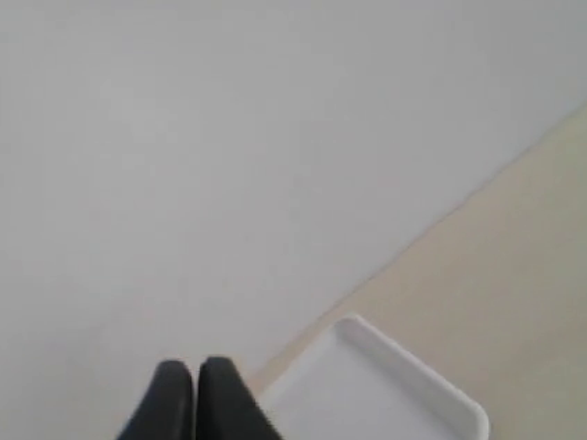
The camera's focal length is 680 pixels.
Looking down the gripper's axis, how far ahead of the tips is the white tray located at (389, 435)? 31.0 centimeters
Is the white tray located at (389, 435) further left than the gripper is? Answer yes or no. no
